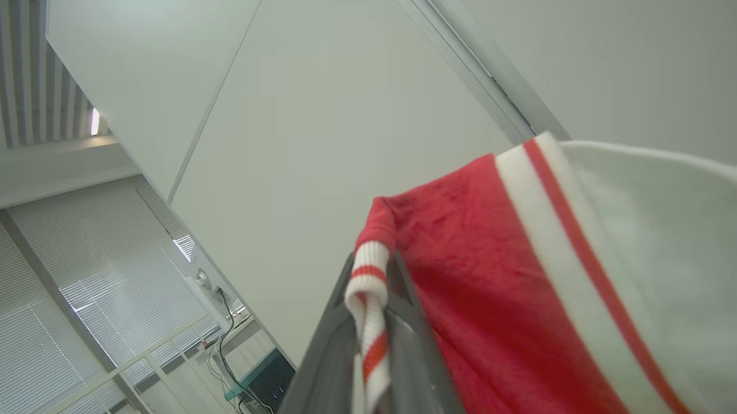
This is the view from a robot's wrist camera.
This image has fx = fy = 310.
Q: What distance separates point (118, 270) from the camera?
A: 238.4 cm
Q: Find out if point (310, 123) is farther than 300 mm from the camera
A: Yes
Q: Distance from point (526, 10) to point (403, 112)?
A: 23.7 cm
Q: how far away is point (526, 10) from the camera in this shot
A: 46.0 cm
